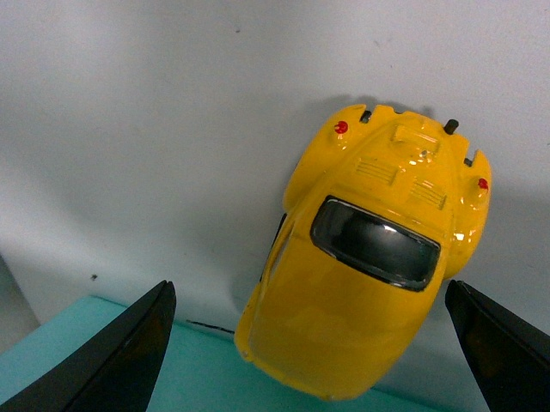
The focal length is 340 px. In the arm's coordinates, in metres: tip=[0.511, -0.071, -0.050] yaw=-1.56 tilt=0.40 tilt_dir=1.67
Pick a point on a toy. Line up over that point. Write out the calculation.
Toy: at (387, 201)
Going straight down, the gripper lands at: (304, 283)
Gap right in the picture ≈ 0.017 m
Gap up in the picture ≈ 0.037 m
Picture right, in the arm's axes = (cos(yaw), sin(yaw)) = (cos(-1.56), sin(-1.56)) = (0.011, -1.000)
Picture up, in the arm's axes = (-sin(yaw), cos(yaw)) = (1.000, 0.011)
Move = gap right * picture right + gap up * picture up = 0.017 * (0.011, -1.000) + 0.037 * (1.000, 0.011) = (0.037, -0.017) m
New position = tip + move = (0.511, -0.071) + (0.037, -0.017) = (0.548, -0.088) m
Distance to move = sqrt(0.037^2 + (-0.017)^2) = 0.041 m
Lined up to begin with (within 0.02 m)? 0.041 >= 0.02, so no
